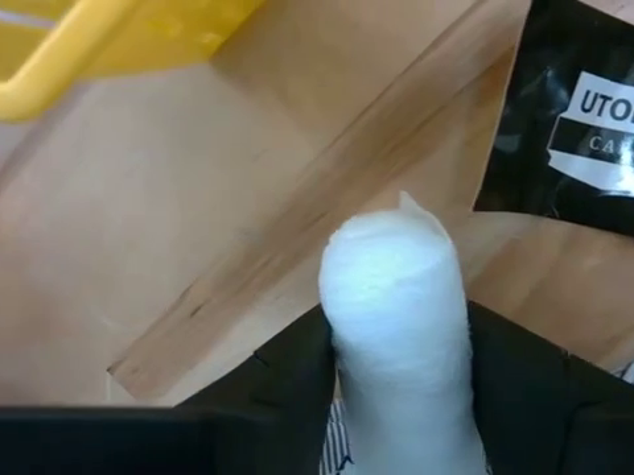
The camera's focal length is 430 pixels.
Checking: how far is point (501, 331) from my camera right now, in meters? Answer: ~0.081m
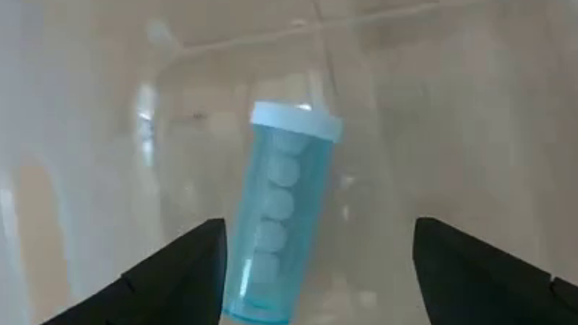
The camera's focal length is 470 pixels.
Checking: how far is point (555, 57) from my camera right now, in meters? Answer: ~0.157m
